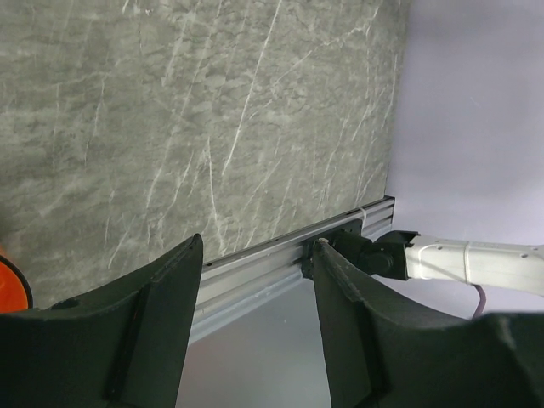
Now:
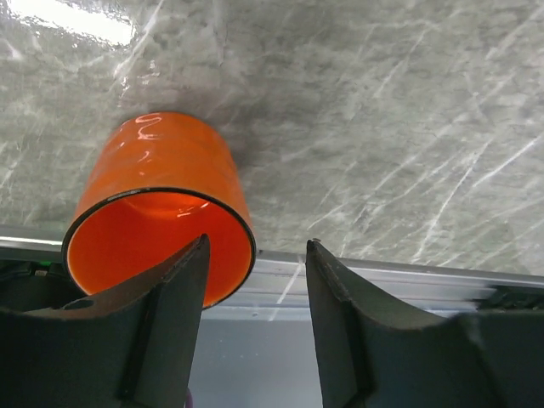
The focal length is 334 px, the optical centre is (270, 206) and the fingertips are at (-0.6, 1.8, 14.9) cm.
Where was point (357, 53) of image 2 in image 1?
[57, 108]
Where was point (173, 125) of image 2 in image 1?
out of view
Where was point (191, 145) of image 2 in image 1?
out of view
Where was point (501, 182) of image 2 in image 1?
[240, 164]
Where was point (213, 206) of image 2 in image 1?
out of view
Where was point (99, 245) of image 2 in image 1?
out of view
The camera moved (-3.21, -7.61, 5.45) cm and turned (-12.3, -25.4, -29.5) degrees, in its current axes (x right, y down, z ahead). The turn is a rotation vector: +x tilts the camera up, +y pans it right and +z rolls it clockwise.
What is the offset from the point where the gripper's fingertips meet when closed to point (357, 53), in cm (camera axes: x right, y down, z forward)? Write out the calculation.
In image 1: (57, 108)
Lens distortion: small
With the camera's turn undone = (57, 108) rotated by (12.3, 25.4, 29.5) degrees = (299, -13)
Parallax in y = -13 − 53 = -66 px
Pixels from centre = -13 − 206 = -219 px
Depth = (focal length × move down − pixels from centre × move ahead) / parallax = (334 × (-7.61) − (-219) × 5.45) / (-66) = (-2541.74 − (-1193.55)) / (-66) = -1348.19 / (-66) = 20.4 cm
Right of the camera = (x − centre x) × depth / focal length = (357 − 270) × 20.4 / 334 = 5.3 cm
Down from the camera = (y − centre y) × depth / focal length = (53 − 206) × 20.4 / 334 = -9.3 cm
From the fingertips = (right, down, depth) − fingertips = (5.3, -9.3, 20.4) − (-0.6, 1.8, 14.9) = (5.9, -11.1, 5.5) cm
Between the fingers? no
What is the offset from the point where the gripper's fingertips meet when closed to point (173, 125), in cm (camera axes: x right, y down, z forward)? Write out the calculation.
In image 1: out of view, so can't triangulate
Depth ≈ 18.4 cm
Right of the camera = (x − centre x) × depth / focal length = (173 − 270) × 18.4 / 334 = -5.3 cm
Down from the camera = (y − centre y) × depth / focal length = (125 − 206) × 18.4 / 334 = -4.5 cm
From the fingertips = (right, down, depth) − fingertips = (-5.3, -4.5, 18.4) − (-0.6, 1.8, 14.9) = (-4.7, -6.3, 3.5) cm
Between the fingers? no
